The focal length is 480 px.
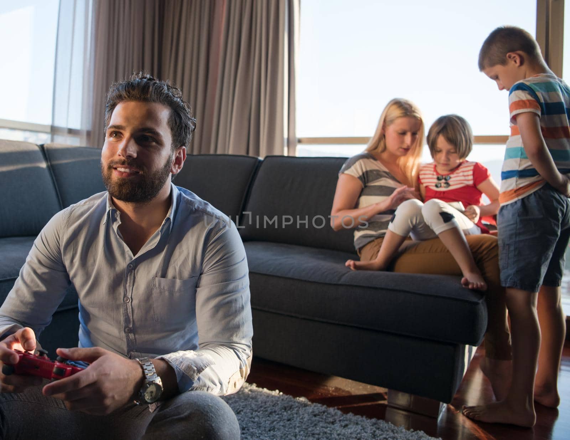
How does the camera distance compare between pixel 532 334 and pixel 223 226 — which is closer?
pixel 223 226

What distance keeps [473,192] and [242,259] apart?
1364 millimetres

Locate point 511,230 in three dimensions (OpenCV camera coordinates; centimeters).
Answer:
(75, 3, 158)

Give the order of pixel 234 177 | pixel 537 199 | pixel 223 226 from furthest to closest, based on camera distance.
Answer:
1. pixel 234 177
2. pixel 537 199
3. pixel 223 226

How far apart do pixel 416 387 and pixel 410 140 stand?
3.30ft

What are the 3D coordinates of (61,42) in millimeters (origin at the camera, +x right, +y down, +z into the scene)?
(-1535, -1224, 3281)

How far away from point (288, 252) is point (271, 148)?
1637 mm

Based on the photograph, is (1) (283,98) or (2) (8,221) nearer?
(2) (8,221)

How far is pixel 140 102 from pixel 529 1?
2.67 m

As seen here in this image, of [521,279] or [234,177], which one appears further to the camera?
[234,177]

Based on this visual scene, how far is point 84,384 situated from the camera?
680 millimetres

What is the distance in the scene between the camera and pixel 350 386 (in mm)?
1839

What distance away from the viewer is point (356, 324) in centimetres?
163

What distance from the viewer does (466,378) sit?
2010 millimetres

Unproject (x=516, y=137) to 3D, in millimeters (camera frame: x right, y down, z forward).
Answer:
(770, -275, 1586)

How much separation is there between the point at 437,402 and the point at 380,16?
2.66m

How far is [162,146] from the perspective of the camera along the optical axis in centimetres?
105

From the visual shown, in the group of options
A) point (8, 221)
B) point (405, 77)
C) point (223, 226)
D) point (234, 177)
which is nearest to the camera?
point (223, 226)

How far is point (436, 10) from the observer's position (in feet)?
10.2

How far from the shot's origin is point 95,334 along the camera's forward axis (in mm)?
1047

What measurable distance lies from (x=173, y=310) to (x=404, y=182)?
4.43 ft

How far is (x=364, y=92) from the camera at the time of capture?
11.1ft

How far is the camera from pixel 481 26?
296 cm
